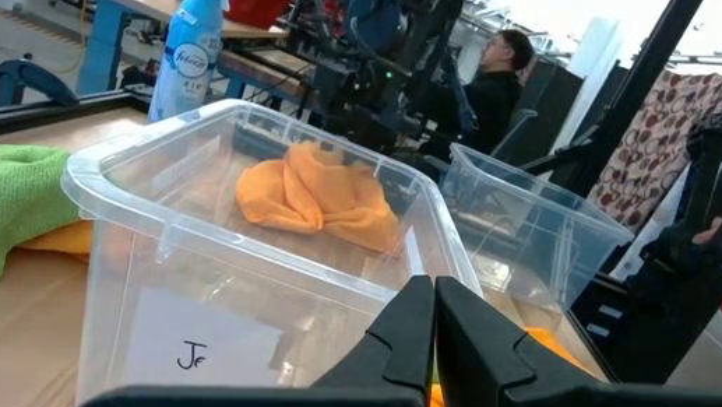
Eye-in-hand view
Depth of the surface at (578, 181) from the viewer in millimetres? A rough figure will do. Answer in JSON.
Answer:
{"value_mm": 771}
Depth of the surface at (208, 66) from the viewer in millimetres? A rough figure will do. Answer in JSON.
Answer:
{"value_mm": 603}
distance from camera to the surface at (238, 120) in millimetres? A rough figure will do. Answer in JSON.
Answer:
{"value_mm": 384}
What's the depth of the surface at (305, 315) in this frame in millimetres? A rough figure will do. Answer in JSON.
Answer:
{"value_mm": 201}
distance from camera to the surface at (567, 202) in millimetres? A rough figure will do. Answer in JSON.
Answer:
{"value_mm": 741}
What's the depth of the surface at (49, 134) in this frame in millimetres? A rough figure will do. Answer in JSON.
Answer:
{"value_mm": 545}
